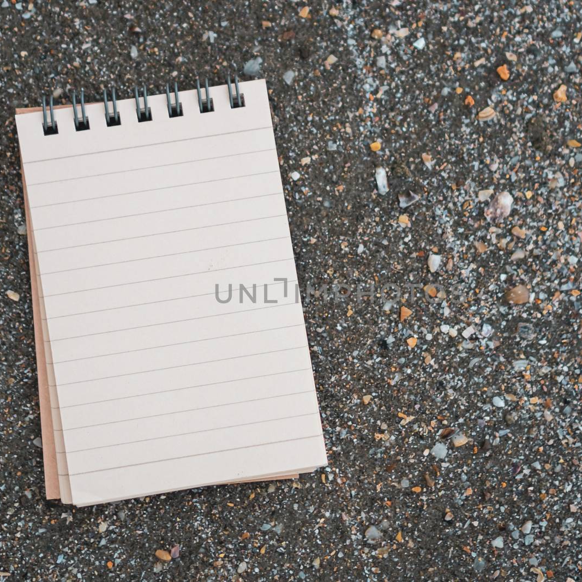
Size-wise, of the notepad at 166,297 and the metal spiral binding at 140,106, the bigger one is the notepad.
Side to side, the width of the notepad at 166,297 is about 7 cm.
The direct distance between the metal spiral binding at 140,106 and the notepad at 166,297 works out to 5 cm.
